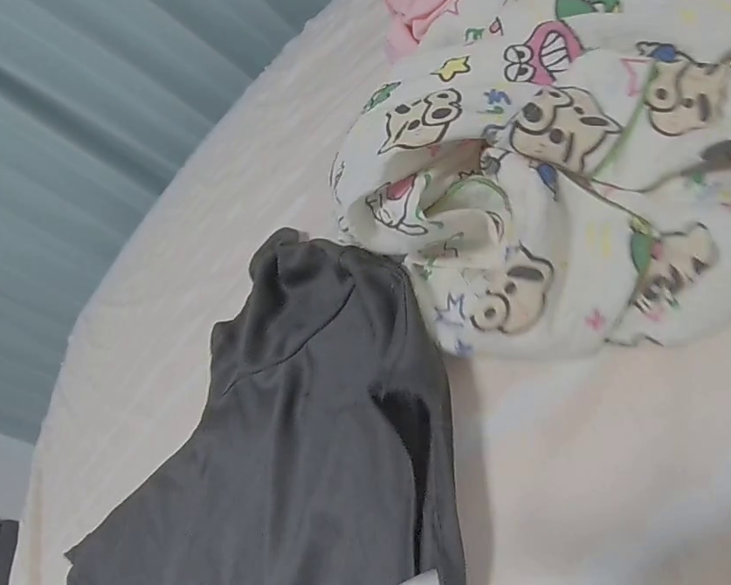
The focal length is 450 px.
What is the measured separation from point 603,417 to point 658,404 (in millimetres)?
21

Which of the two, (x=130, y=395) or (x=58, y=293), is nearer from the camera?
(x=130, y=395)

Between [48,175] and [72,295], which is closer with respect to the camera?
[48,175]

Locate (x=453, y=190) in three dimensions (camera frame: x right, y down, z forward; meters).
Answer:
(0.040, -0.047, 0.207)

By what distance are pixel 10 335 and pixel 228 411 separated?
6.591 feet

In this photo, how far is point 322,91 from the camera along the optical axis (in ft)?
1.952

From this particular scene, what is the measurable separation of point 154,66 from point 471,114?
4.662ft

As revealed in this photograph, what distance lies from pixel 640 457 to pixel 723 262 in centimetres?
7.1

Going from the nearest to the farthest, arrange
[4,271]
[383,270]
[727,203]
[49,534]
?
[727,203], [383,270], [49,534], [4,271]

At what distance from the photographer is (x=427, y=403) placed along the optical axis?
176 millimetres

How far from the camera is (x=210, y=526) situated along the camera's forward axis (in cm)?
28.0

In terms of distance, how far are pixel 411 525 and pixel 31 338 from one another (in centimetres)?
216.7

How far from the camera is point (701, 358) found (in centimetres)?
13.3

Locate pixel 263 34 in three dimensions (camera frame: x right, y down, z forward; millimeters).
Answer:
(-307, -772, 1290)

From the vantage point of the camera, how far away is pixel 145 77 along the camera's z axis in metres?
1.288

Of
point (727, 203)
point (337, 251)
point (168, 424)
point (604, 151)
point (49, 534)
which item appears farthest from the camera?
point (49, 534)

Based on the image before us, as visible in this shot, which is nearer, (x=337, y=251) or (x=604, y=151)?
(x=604, y=151)

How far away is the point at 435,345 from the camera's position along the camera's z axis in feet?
0.647

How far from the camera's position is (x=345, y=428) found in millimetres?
230

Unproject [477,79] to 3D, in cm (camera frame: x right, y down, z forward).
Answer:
(5.6, -11.3, 23.0)

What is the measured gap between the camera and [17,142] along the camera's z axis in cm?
128.5

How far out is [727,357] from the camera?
0.127 m

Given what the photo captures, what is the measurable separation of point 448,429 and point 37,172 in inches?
67.38
